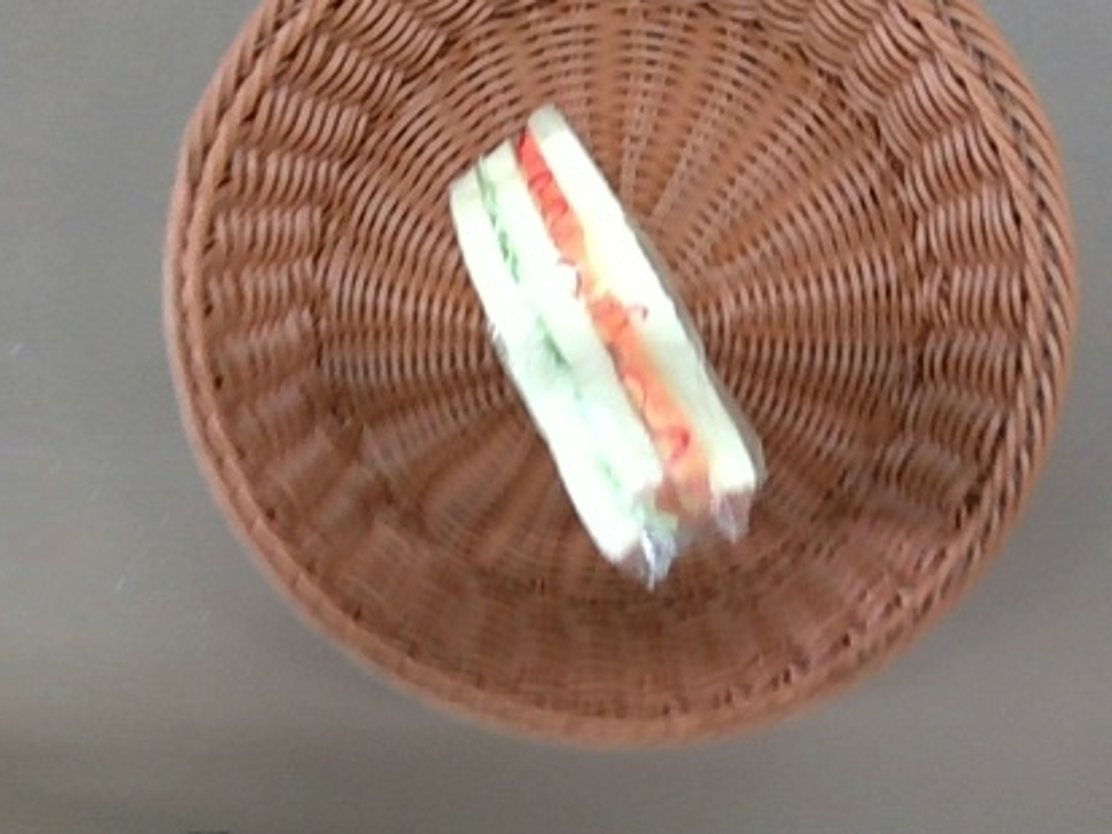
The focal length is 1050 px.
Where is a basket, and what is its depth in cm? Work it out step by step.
Pixel: (798, 100)
Endpoints: (168, 301), (1072, 301)
Apparent size = 1072 - 168 = 904 px
Physical size ≈ 28.9 cm
Distance = focal length * physical size / apparent size = 1050 * 28.9 / 904 = 33.6 cm
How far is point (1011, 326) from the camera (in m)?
0.34
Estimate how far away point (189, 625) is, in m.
0.43
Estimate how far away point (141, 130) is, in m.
0.37
